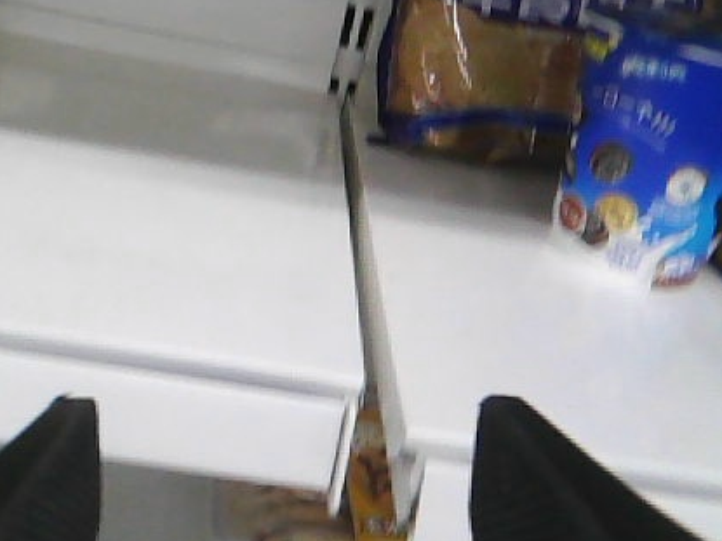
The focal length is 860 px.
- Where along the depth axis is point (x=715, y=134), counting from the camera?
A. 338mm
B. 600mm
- A
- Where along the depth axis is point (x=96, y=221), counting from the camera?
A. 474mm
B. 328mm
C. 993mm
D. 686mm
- B
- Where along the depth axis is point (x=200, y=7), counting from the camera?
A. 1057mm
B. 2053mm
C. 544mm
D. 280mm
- C
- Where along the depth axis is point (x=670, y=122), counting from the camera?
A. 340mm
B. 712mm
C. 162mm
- A
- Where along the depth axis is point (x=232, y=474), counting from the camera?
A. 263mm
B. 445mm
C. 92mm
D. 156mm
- A
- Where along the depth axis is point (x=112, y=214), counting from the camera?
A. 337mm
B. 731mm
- A
